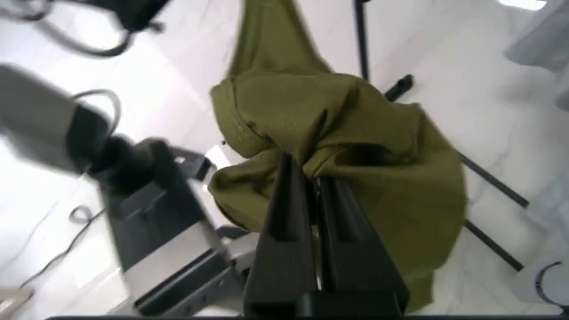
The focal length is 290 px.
What depth would a depth sensor at the camera report for pixel <84, 250>? I need it in m. Just the number. 1.1
Which one is deeper in the image, pixel <176, 136> or pixel <476, 35>? pixel <176, 136>
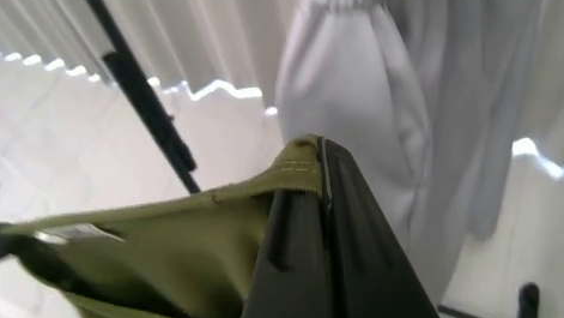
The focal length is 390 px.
What depth would a depth sensor at the camera report for pixel <561, 205>? I need it in m. Just the number. 1.1
Which one is deeper in the image, pixel <256, 103> or pixel <551, 181>? pixel <256, 103>
